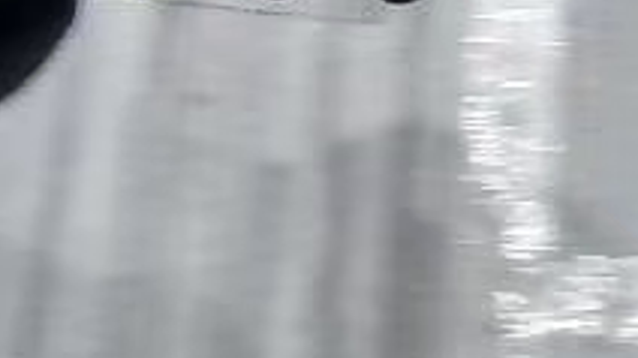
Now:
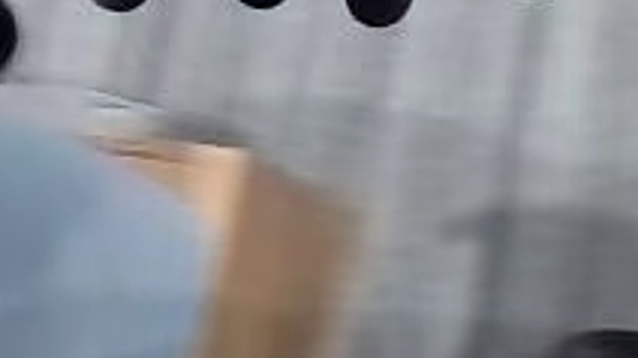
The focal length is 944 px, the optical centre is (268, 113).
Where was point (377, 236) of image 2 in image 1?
out of view
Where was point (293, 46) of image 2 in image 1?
out of view
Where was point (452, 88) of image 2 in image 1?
out of view
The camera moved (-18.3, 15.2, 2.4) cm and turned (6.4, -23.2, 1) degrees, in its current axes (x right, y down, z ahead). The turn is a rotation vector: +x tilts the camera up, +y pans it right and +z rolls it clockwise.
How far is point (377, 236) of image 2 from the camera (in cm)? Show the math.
Match in image 1: out of view, so can't triangulate
Depth: about 68.0 cm
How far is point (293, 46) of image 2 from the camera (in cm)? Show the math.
Match in image 1: out of view, so can't triangulate
Depth: about 73.1 cm
